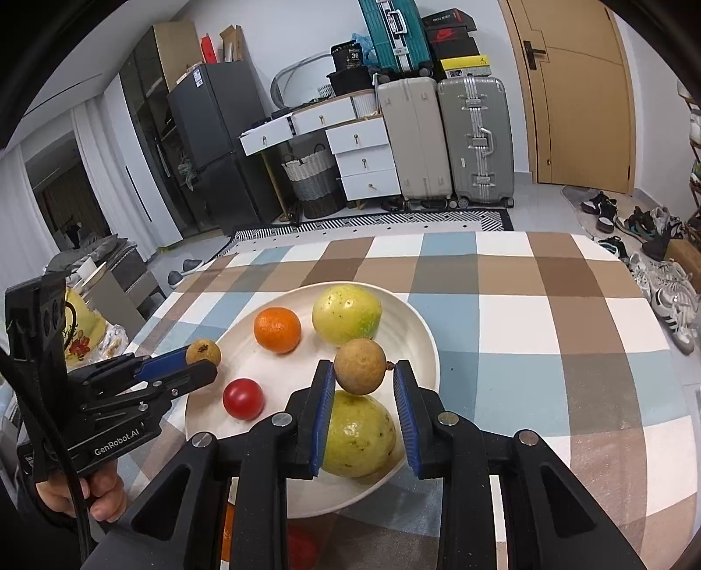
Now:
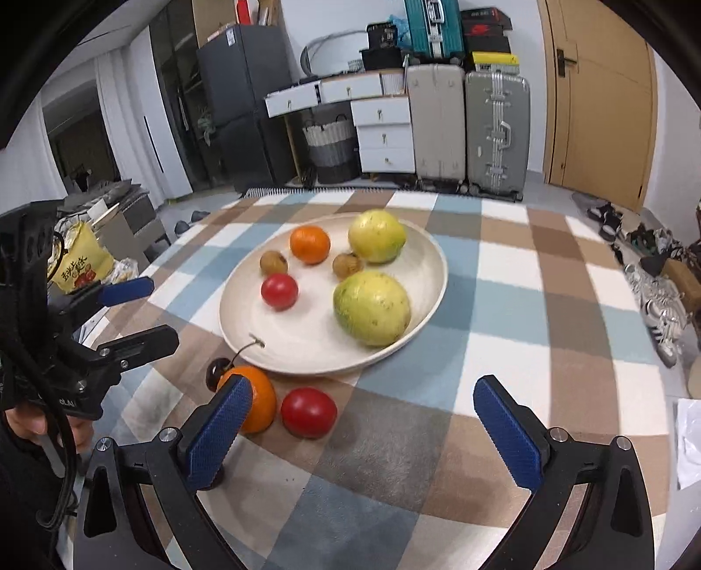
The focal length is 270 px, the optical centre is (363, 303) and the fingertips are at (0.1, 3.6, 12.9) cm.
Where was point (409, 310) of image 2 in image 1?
[392, 437]
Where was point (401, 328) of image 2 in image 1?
[385, 461]
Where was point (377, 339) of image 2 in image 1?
[358, 473]
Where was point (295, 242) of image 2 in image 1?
[258, 332]
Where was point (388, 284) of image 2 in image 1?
[361, 413]
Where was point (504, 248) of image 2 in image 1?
[509, 298]
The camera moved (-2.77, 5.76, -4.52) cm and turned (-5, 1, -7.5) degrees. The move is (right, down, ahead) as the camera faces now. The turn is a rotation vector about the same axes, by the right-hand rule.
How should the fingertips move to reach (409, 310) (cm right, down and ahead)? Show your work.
Same point in image 1: (392, 437)
Lens distortion: too large to triangulate
Estimated depth: about 18.3 cm
Right of the camera = (x - centre x) * depth / focal length = (409 - 363) * 18.3 / 270 = 3.1 cm
Down from the camera = (y - centre y) * depth / focal length = (310 - 303) * 18.3 / 270 = 0.5 cm
From the fingertips = (right, down, depth) - fingertips = (3.1, 0.5, 18.3) - (0.1, 3.6, 12.9) = (3.0, -3.1, 5.4) cm
Would the fingertips close on that exact spot? no
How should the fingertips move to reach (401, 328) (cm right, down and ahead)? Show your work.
Same point in image 1: (385, 461)
Lens distortion: too large to triangulate
Estimated depth: about 18.1 cm
Right of the camera = (x - centre x) * depth / focal length = (401 - 363) * 18.1 / 270 = 2.5 cm
Down from the camera = (y - centre y) * depth / focal length = (328 - 303) * 18.1 / 270 = 1.7 cm
From the fingertips = (right, down, depth) - fingertips = (2.5, 1.7, 18.1) - (0.1, 3.6, 12.9) = (2.4, -1.9, 5.2) cm
Would the fingertips close on that exact spot? no
